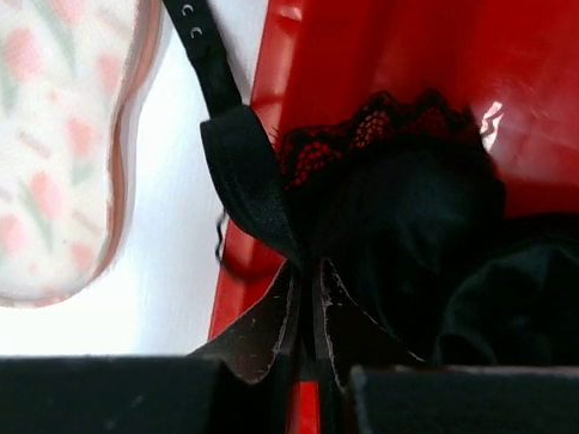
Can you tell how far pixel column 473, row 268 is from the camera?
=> 19 centimetres
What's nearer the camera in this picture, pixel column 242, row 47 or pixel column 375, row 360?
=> pixel column 375, row 360
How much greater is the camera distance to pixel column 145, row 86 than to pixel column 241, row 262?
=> 7 centimetres
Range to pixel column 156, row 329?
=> 32 centimetres
